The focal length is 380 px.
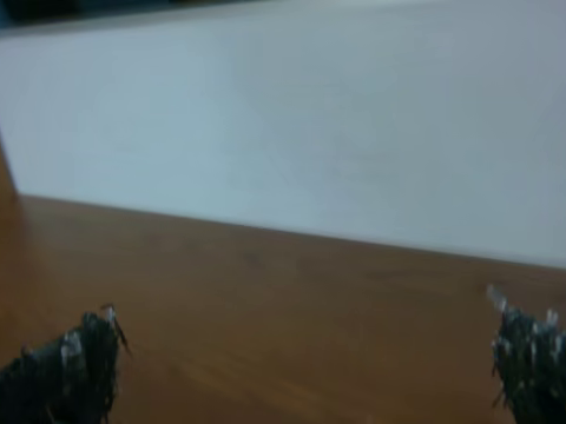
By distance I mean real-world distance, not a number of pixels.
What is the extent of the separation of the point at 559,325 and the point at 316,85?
1.440 feet

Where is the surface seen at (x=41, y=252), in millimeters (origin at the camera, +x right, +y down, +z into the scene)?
(-396, 67, 639)

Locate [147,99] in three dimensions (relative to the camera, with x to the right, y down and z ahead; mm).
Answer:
(-249, -208, 713)

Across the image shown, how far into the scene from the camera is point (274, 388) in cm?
35.2

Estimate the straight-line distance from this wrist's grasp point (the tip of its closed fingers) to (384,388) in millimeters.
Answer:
293

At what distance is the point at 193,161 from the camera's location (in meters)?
0.720

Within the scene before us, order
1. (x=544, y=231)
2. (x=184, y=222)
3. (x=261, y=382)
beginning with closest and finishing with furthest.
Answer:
(x=261, y=382)
(x=544, y=231)
(x=184, y=222)

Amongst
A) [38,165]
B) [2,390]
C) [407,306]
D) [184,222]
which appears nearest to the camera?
[2,390]

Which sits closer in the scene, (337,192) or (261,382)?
(261,382)

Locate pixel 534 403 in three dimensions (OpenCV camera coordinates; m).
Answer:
(0.054, 0.041, 0.080)

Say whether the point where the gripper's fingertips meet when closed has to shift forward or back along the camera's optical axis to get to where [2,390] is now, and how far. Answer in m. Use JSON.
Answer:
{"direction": "back", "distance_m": 0.032}

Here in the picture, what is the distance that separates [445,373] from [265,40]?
20.01 inches

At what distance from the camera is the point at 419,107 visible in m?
0.529

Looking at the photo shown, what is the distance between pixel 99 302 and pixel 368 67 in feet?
1.581

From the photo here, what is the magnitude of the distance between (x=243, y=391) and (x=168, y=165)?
20.00 inches

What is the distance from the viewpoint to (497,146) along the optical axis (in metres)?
0.507

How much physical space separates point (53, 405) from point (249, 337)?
356 mm

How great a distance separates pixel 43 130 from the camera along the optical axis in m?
0.861

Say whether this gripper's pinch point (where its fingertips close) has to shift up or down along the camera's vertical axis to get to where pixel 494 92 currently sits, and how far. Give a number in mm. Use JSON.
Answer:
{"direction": "up", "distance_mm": 191}

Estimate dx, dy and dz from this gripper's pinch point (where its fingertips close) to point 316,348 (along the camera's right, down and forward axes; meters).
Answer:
(0.032, 0.107, 0.303)

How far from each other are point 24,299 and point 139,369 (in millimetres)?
239

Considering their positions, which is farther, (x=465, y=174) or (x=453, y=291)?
(x=465, y=174)

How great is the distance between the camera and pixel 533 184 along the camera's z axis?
0.503 m

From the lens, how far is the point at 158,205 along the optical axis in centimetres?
79.6

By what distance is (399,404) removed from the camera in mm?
325

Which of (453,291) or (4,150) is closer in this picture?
(453,291)

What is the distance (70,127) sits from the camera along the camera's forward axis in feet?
2.698
